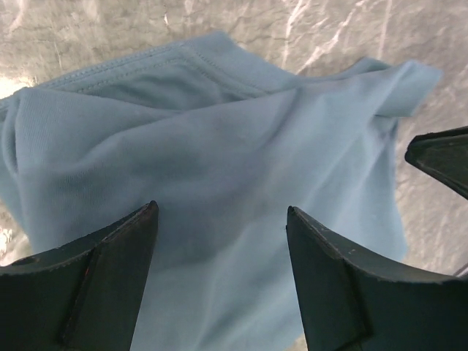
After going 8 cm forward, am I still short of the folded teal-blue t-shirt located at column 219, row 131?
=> No
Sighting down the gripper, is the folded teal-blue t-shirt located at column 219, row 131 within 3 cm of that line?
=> Yes
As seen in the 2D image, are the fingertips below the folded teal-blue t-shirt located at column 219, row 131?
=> Yes
